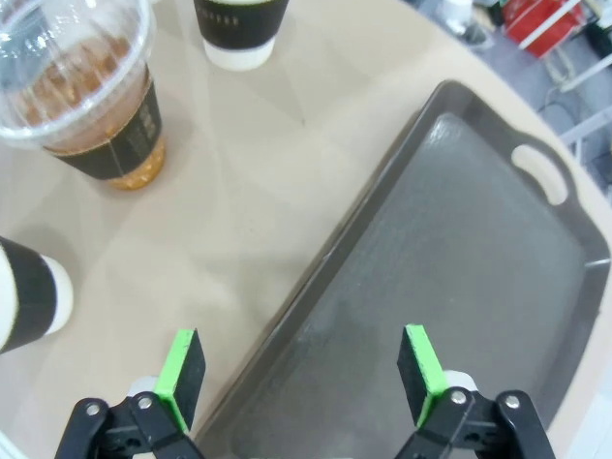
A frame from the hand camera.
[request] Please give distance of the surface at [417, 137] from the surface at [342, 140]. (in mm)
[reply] 65 millimeters
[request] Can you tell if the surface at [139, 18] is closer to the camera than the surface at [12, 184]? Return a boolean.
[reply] true
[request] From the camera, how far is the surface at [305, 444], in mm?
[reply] 236 millimeters
